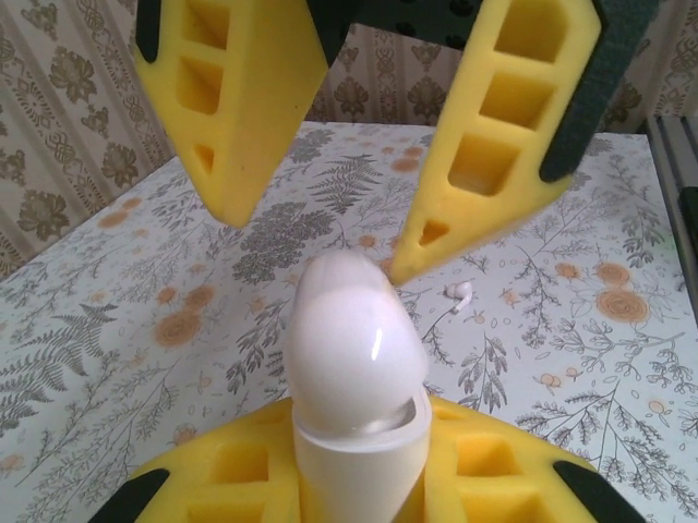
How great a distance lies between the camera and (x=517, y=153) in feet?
0.24

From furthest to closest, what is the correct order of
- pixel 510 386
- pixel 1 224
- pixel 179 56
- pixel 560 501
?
pixel 1 224, pixel 510 386, pixel 179 56, pixel 560 501

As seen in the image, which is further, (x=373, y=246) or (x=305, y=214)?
(x=305, y=214)

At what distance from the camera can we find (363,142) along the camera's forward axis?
26.38 inches

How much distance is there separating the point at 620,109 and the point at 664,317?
0.41 m

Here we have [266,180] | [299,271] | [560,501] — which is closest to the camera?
[560,501]

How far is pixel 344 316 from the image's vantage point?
63 millimetres

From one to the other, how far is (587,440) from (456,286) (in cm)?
15.7

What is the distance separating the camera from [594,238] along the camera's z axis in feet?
1.41

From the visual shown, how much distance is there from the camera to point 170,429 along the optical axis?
32.2 cm

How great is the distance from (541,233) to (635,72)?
0.34m

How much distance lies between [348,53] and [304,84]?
2.239 ft

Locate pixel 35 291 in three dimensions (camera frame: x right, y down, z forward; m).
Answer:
(-0.360, 0.033, 0.477)

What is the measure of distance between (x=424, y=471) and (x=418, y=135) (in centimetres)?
65.2

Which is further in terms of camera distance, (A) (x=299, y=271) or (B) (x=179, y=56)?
(A) (x=299, y=271)

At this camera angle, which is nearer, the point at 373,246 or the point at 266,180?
the point at 266,180

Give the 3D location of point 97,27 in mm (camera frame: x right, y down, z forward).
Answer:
(-367, -337, 604)

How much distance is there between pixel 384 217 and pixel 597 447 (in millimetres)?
314

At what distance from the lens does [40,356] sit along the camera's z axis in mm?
398

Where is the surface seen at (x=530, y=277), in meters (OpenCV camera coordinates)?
(0.168, 0.014, 0.399)

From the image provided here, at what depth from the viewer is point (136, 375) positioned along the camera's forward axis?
1.204ft

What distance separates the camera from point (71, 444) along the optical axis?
323 mm

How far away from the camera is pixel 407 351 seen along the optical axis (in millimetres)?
61
